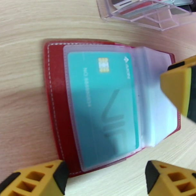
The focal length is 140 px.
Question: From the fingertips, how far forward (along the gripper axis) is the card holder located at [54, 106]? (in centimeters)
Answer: About 1.7 cm

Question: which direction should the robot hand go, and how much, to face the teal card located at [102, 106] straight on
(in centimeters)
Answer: Left 0.3 cm, then up 3.5 cm

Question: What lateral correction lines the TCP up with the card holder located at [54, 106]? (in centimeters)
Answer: Left 3.5 cm

